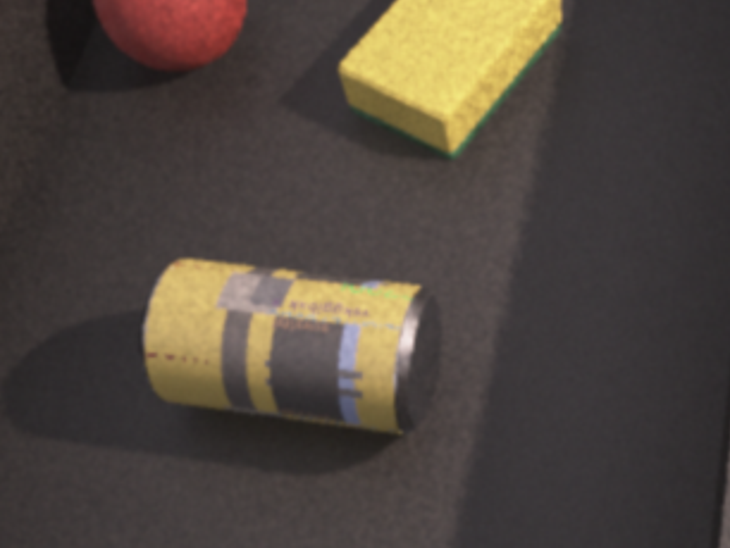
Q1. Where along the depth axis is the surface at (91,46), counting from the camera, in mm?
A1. 704 millimeters

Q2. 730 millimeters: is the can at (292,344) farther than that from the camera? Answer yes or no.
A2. no

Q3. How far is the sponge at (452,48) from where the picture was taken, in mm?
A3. 605 millimeters

